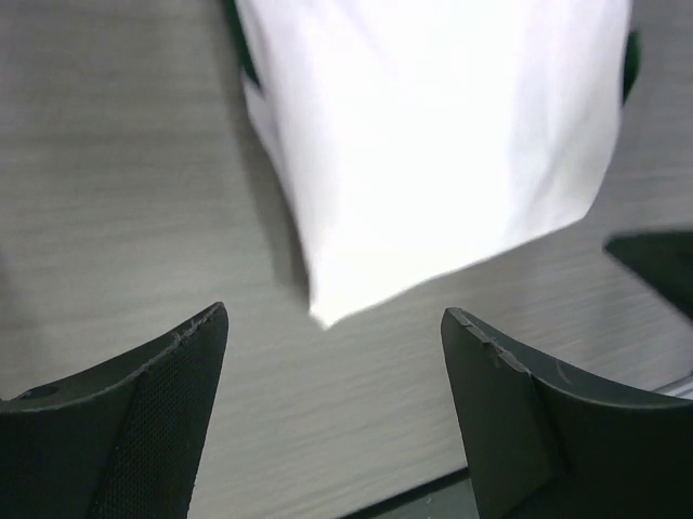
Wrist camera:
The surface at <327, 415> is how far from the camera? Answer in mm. approximately 320 mm
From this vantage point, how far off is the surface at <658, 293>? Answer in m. approximately 0.229 m
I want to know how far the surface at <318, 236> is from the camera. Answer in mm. approximately 238 mm
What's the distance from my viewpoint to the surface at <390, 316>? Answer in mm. approximately 313 mm
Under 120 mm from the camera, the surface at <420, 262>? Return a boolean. false
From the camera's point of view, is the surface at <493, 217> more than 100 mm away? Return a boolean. true
